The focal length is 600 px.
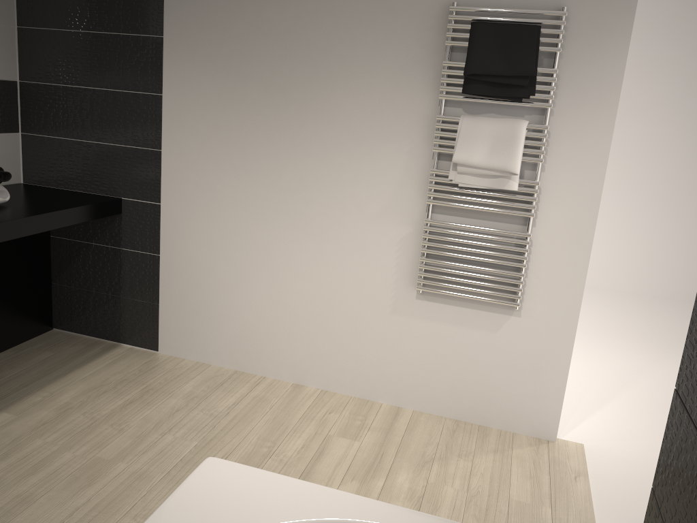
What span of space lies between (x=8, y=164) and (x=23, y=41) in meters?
0.66

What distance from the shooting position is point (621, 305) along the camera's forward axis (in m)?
5.04

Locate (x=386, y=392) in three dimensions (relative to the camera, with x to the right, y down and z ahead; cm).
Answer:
(19, 75, 301)

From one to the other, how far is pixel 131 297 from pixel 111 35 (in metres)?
1.38

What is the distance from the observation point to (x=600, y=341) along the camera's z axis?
164 inches

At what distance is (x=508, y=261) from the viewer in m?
2.68

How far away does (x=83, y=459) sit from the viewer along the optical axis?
2.38m

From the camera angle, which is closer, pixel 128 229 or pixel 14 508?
pixel 14 508

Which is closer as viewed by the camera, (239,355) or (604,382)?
(239,355)

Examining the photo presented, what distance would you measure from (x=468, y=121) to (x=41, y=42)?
7.50ft

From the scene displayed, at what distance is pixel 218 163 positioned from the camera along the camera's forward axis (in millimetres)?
3033

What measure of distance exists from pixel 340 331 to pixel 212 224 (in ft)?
2.81

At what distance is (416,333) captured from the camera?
9.54 feet

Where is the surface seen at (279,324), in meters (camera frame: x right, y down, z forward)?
(-0.36, 0.43, 3.11)

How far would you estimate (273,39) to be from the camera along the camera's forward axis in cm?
282

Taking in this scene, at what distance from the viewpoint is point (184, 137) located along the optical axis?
3059mm

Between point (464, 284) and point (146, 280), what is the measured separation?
1713mm

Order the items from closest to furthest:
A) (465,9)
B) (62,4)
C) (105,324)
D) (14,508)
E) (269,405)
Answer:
(14,508)
(465,9)
(269,405)
(62,4)
(105,324)

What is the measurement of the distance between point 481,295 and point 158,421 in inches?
61.5

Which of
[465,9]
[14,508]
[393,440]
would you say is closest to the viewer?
[14,508]

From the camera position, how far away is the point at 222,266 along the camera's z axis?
3.14 m

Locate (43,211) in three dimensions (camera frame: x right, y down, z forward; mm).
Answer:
(-1394, -138, 2761)

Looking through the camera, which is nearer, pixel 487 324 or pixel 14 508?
pixel 14 508
